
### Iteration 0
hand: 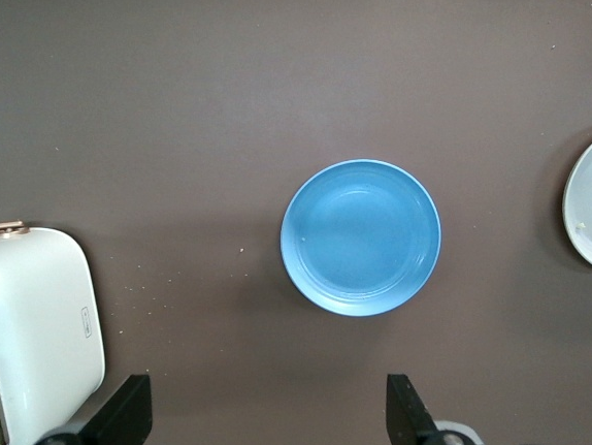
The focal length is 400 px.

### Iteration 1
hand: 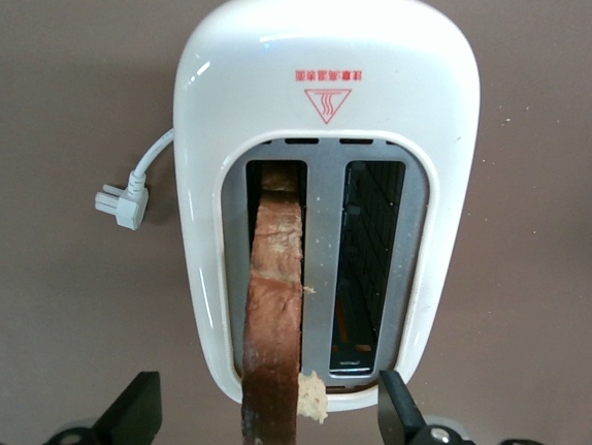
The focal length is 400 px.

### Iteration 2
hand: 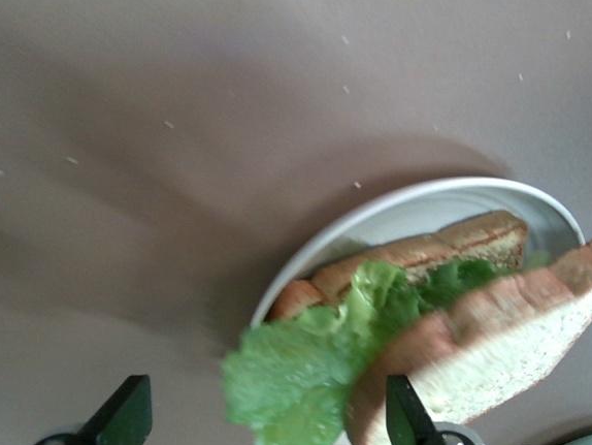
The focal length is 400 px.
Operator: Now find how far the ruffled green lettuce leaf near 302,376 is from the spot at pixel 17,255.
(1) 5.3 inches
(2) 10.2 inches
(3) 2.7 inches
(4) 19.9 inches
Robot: 1
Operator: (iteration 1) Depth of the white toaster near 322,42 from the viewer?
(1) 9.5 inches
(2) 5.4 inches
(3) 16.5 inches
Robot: 2
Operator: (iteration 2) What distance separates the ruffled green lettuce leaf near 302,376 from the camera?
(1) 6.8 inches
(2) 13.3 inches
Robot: 1
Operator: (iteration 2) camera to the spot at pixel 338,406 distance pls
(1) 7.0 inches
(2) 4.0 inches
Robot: 1
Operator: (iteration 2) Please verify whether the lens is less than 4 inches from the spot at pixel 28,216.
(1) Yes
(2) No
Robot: 2
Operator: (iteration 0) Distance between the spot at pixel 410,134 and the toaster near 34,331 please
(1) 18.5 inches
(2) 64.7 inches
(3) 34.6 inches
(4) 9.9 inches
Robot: 1
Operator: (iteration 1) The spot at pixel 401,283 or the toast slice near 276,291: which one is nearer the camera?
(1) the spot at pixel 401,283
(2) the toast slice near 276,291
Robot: 2
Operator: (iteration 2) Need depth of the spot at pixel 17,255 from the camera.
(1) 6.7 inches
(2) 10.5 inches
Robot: 1
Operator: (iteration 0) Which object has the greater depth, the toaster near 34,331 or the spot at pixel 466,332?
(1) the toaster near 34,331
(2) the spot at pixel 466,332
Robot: 2
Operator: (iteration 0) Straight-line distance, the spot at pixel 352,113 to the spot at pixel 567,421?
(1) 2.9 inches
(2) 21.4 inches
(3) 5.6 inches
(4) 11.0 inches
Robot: 2
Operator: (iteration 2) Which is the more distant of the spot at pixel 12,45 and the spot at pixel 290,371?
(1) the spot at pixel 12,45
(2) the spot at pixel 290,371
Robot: 2
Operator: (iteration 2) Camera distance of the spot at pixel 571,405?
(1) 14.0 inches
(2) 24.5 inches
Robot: 1
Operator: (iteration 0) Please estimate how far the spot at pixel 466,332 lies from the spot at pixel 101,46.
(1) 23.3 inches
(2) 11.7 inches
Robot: 1
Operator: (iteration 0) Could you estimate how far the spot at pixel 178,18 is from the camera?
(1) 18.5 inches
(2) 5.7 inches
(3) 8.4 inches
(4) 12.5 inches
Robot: 1
